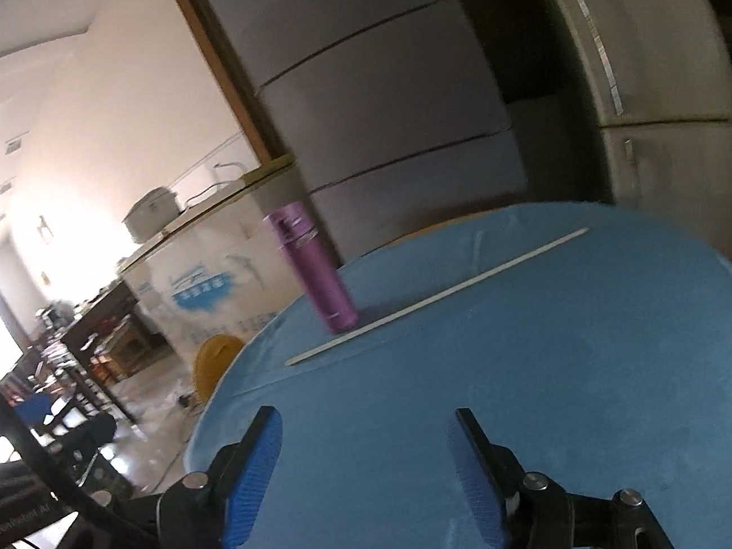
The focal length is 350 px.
Find the real distance, not the image one, between the stick at (x=438, y=296) and the bottle at (x=314, y=273).
Answer: The distance is about 0.196 m.
Would the bottle at (x=314, y=273) make it through a 0.1 m-wide passage?
Answer: yep
Estimate the camera's range to the stick at (x=438, y=296).
Answer: It's about 0.532 m away.
How far from the camera would you say the bottle at (x=314, y=273) is?
Answer: It's roughly 0.522 m from the lens.
